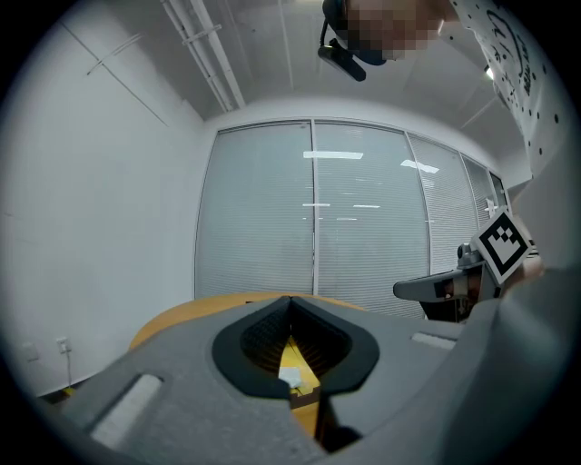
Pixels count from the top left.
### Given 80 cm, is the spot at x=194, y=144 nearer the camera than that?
no

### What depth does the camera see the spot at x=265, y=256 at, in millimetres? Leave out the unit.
1085

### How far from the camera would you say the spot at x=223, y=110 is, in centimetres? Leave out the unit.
133.2

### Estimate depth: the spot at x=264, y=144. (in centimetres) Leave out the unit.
123.6

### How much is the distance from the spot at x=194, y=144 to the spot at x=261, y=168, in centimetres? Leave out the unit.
97.2

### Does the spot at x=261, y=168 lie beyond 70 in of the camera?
no

